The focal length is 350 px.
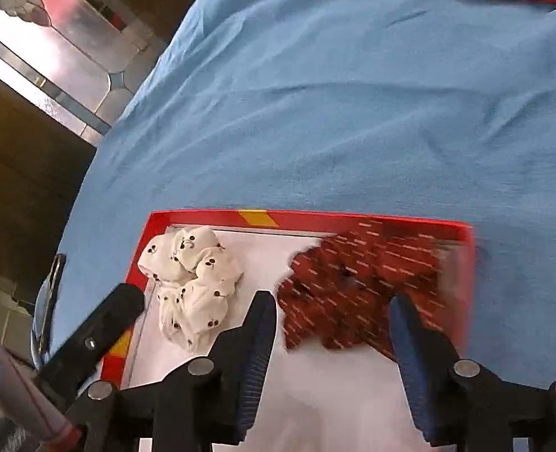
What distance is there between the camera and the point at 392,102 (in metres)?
0.235

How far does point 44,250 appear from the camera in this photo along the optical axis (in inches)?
30.85

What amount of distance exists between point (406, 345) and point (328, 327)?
7.7cm

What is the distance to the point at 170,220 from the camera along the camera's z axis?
0.301m

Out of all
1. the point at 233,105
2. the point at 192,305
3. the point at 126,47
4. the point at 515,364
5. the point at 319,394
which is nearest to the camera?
the point at 515,364

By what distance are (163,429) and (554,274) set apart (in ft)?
0.595

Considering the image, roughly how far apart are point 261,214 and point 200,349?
10.4cm

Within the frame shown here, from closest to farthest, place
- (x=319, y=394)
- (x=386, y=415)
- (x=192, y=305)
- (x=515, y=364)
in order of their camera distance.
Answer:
(x=515, y=364) → (x=386, y=415) → (x=319, y=394) → (x=192, y=305)

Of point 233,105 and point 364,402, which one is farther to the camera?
point 233,105

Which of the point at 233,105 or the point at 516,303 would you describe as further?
the point at 233,105

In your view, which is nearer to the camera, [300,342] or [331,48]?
[300,342]

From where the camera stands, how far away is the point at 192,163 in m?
0.347

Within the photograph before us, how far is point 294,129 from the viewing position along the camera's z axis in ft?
0.926

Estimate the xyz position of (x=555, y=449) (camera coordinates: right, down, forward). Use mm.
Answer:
(52, 47, 41)

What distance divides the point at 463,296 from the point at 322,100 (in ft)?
0.663

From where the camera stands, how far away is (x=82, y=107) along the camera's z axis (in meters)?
0.769

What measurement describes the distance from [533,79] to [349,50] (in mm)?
168

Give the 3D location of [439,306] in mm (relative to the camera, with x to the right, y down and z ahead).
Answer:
(71, 37, 140)

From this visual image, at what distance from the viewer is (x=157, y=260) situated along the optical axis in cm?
24.0

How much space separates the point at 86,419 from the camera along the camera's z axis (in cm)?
6.0

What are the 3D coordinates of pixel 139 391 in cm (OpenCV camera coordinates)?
(-3.6, 4.1, 7.5)

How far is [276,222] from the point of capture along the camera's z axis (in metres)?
0.228

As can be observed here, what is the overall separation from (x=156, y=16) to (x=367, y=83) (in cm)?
84.5
